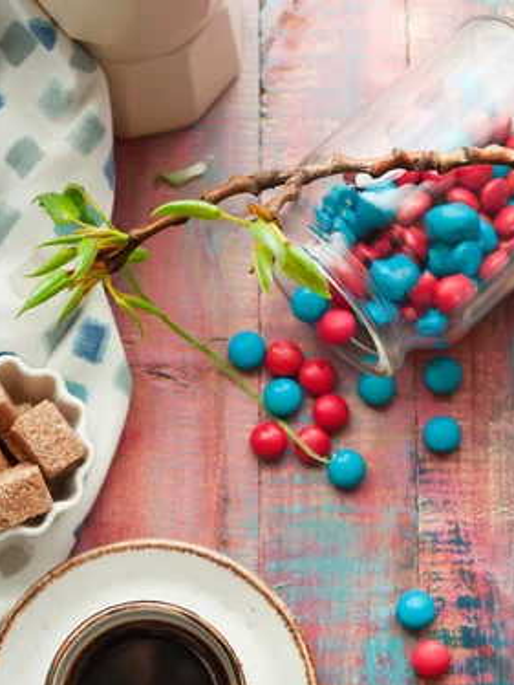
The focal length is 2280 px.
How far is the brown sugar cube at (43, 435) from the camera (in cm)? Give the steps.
Opposite edges: (22, 410), (69, 472)
Actual size ≈ 2.6 cm
Apparent size = √((69 - 22)² + (472 - 410)²) = 78 px
Depth = focal length · actual size / apparent size = 2280 · 2.6 / 78 = 76.0 cm
